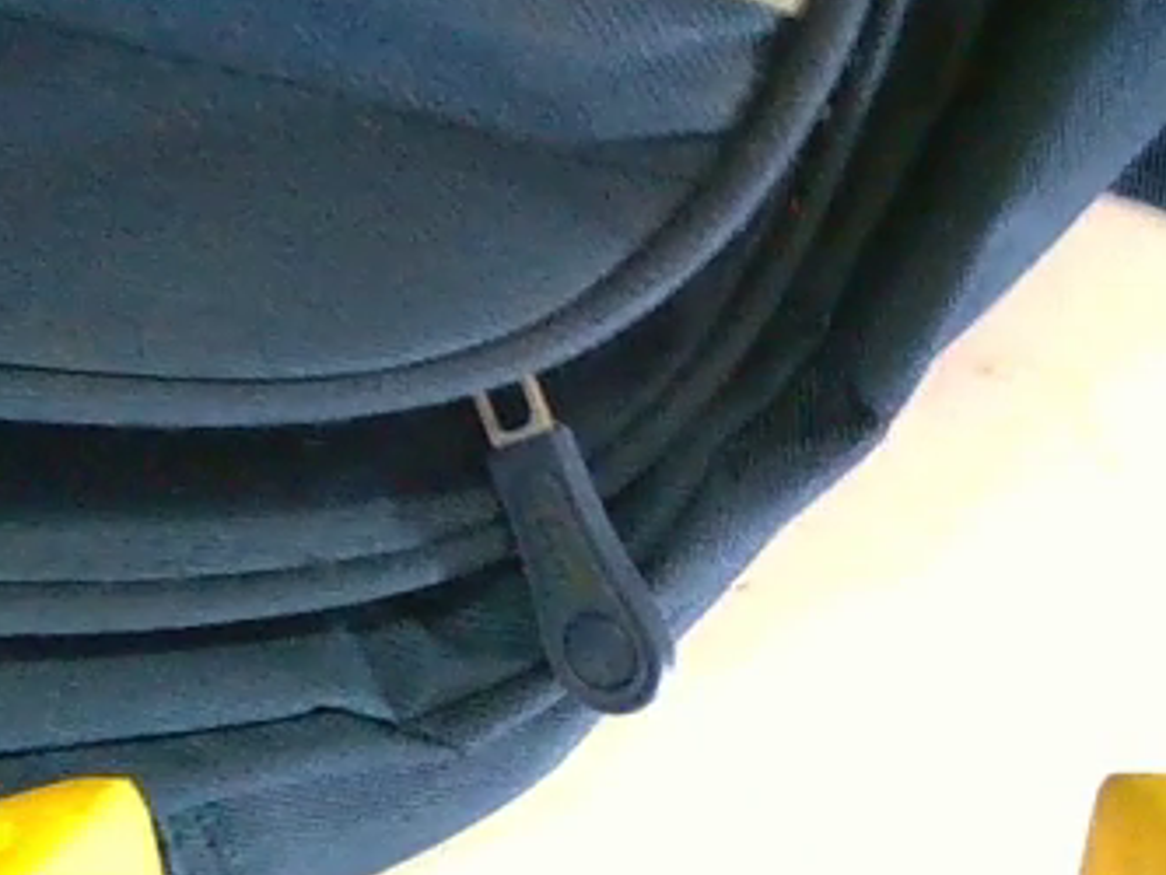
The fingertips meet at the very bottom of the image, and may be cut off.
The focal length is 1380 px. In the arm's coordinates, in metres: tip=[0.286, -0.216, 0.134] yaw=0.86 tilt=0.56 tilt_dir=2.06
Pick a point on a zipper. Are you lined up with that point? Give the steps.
Zipper: pixel (604, 628)
Where the gripper would land: (503, 681)
Gap right in the picture ≈ 0.008 m
Gap up in the picture ≈ 0.007 m
Picture right, in the arm's axes = (cos(yaw), sin(yaw)) = (cos(0.86), sin(0.86)) = (0.652, 0.758)
Picture up, in the arm's axes = (-sin(yaw), cos(yaw)) = (-0.758, 0.652)
Move = gap right × picture right + gap up × picture up = 0.008 × (0.652, 0.758) + 0.007 × (-0.758, 0.652) = (0.000, 0.011) m
New position = tip + move = (0.286, -0.216) + (0.000, 0.011) = (0.286, -0.205) m
Distance to move = √(0.000² + 0.011²) = 0.011 m
Lined up (within 0.02 m)? 0.011 < 0.02, so yes
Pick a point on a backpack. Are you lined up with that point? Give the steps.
Backpack: pixel (229, 155)
Where the gripper would land: (503, 681)
Gap right in the picture ≈ -0.027 m
Gap up in the picture ≈ 0.052 m
Picture right, in the arm's axes = (cos(yaw), sin(yaw)) = (cos(0.86), sin(0.86)) = (0.652, 0.758)
Picture up, in the arm's axes = (-sin(yaw), cos(yaw)) = (-0.758, 0.652)
Move = gap right × picture right + gap up × picture up = -0.027 × (0.652, 0.758) + 0.052 × (-0.758, 0.652) = (-0.057, 0.013) m
New position = tip + move = (0.286, -0.216) + (-0.057, 0.013) = (0.229, -0.203) m
Distance to move = √((-0.057)² + 0.013²) = 0.058 m
Lined up (within 0.02 m)? 0.058 ≥ 0.02, so no
